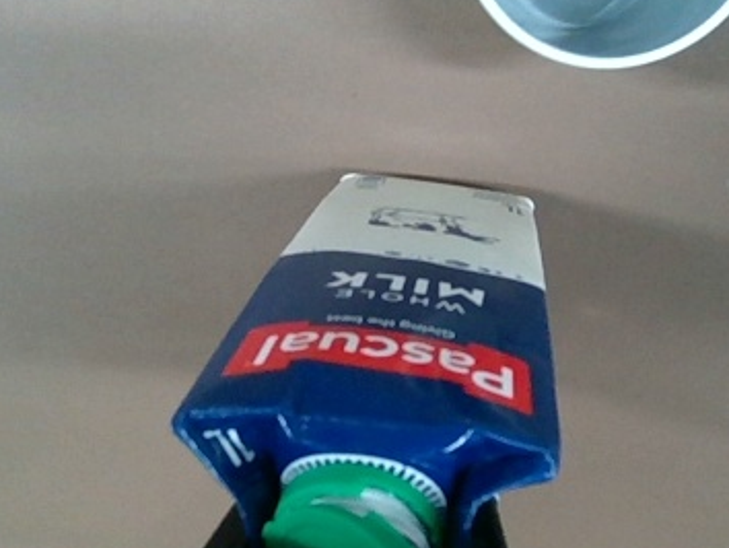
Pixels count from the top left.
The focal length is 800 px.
(1) what depth is the milk @ (379, 353) at
Give it in millimeters. Roughly is fine. Just the number.
Solution: 146
(2) The surface at (417, 338) — depth in millimeters? Roughly is fine. Just the number.
Solution: 151
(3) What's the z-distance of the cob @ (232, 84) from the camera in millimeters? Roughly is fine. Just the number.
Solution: Not in the image.
